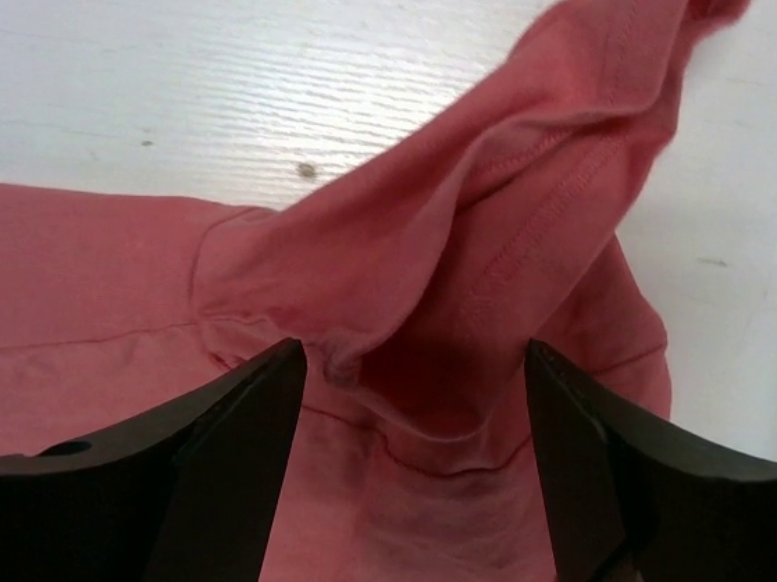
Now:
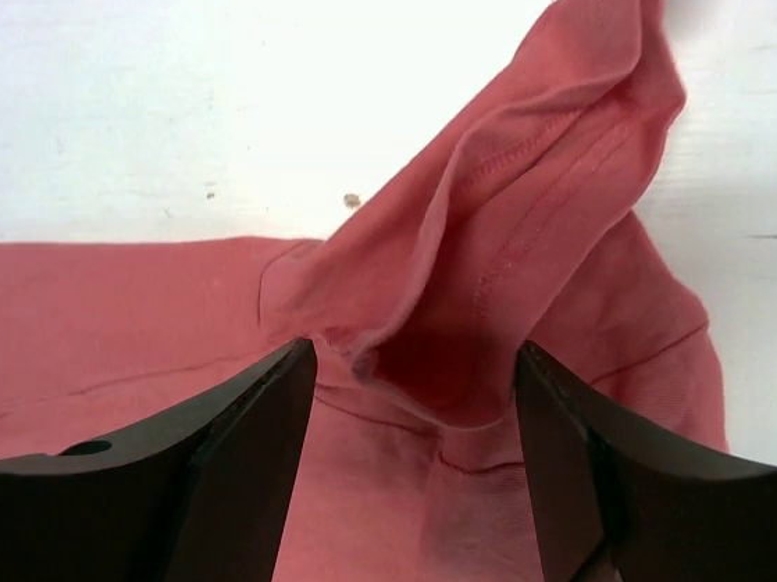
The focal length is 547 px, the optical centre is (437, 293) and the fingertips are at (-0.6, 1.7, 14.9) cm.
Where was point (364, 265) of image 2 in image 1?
[323, 245]
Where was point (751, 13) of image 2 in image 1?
[728, 44]
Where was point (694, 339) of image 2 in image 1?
[651, 358]
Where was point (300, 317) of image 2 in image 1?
[242, 291]
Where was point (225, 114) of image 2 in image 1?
[174, 55]
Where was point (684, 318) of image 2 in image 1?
[644, 336]
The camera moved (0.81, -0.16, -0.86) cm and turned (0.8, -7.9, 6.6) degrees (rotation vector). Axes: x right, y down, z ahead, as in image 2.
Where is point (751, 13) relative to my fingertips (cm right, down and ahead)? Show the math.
In image 1: (728, 44)
Lens distortion: small
With the camera's turn undone = (728, 44) rotated by (-0.8, 7.9, -6.6) degrees = (796, -6)
Disparity in x = 796 - 751 = 45 px
Pixels from centre = 796 - 437 = 359 px
Depth = (focal length * move right - pixels from centre * move ahead) / disparity = (547 * 0.81 - 359 * (-0.86)) / 45 = (443.07 - (-308.74)) / 45 = 751.81 / 45 = 16.7 cm
Right of the camera ~ 9.8 cm
Down from the camera ~ -8.7 cm
From the fingertips = (right, down, depth) - fingertips = (9.8, -8.7, 16.7) - (-0.6, 1.7, 14.9) = (10.4, -10.4, 1.8) cm
Is that point where the fingertips would close? no
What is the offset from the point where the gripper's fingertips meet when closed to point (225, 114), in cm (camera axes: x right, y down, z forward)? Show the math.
In image 1: (174, 55)
Lens distortion: small, but the parallax is too slight for a reliable depth
Depth ~ 20.1 cm
Right of the camera = (x - centre x) * depth / focal length = (225 - 437) * 20.1 / 547 = -7.8 cm
Down from the camera = (y - centre y) * depth / focal length = (114 - 293) * 20.1 / 547 = -6.6 cm
From the fingertips = (right, down, depth) - fingertips = (-7.8, -6.6, 20.1) - (-0.6, 1.7, 14.9) = (-7.2, -8.3, 5.2) cm
Is that point where the fingertips would close? no
